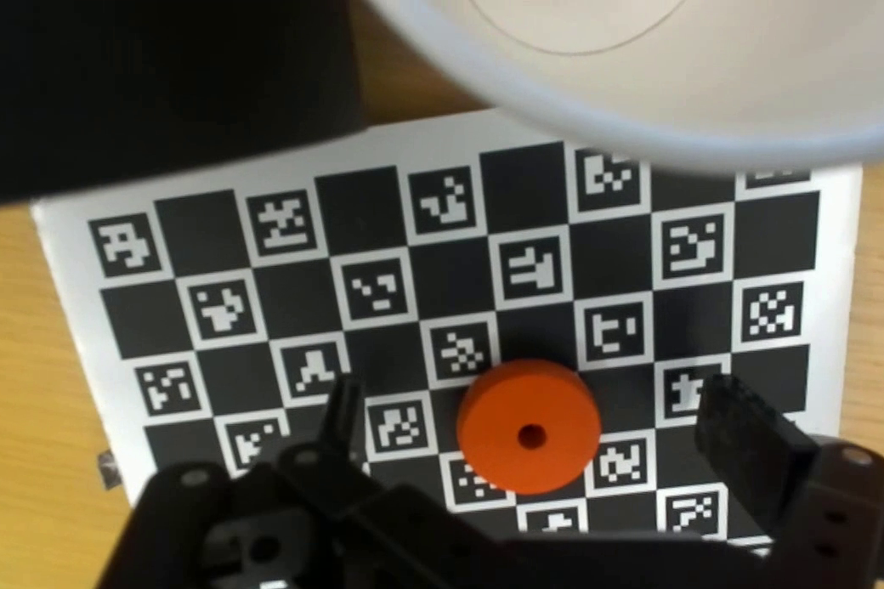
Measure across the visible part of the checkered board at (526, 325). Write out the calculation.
Actual span ≈ 20.5 cm
Opposite edges: (56, 283), (844, 355)
Span in the image = sqrt((844 - 56)^2 + (355 - 283)^2) = 791 px
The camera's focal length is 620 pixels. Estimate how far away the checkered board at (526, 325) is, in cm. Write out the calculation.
Distance from the camera = focal length * actual span / span in the image = 620 * 20.5 / 791 = 16.1 cm
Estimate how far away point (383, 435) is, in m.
0.17
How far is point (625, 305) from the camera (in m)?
0.16
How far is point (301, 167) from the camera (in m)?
0.15
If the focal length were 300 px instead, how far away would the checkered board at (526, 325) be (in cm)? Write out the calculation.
Distance from the camera = focal length * actual span / span in the image = 300 * 20.5 / 791 = 7.8 cm
